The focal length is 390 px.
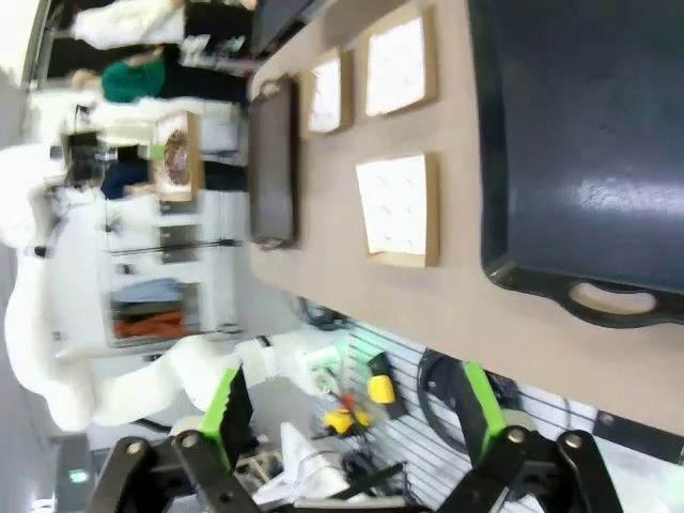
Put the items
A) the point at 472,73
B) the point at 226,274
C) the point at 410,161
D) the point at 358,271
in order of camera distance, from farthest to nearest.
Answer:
1. the point at 226,274
2. the point at 358,271
3. the point at 410,161
4. the point at 472,73

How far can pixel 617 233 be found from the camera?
278 millimetres

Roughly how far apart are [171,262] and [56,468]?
2900 mm

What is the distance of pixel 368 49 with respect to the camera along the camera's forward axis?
0.553 metres

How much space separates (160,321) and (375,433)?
3.729m

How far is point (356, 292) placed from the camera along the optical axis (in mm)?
650

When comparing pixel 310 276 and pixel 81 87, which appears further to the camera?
pixel 81 87

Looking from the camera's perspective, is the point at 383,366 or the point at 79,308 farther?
the point at 79,308

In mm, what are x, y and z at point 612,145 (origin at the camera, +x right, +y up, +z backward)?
(235, 104, -268)

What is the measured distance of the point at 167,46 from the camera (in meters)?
2.206

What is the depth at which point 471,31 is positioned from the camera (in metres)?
0.351

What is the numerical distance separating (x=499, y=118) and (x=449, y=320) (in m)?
0.252

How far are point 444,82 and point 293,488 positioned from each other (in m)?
1.150

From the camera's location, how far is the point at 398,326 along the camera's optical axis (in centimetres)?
56.3

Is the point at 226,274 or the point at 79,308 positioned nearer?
the point at 79,308

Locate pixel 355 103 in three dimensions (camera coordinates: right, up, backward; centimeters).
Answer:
(2.1, 26.6, -59.8)

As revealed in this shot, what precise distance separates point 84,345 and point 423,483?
4.181 metres

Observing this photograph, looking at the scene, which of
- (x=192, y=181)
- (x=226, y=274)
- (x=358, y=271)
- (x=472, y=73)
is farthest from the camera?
(x=226, y=274)

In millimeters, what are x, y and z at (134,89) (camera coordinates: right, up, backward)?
(-1403, 1185, -2156)

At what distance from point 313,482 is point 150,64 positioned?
101.44 inches

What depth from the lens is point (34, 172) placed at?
19.21 inches

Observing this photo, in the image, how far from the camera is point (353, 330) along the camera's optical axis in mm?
939

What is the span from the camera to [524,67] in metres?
0.329
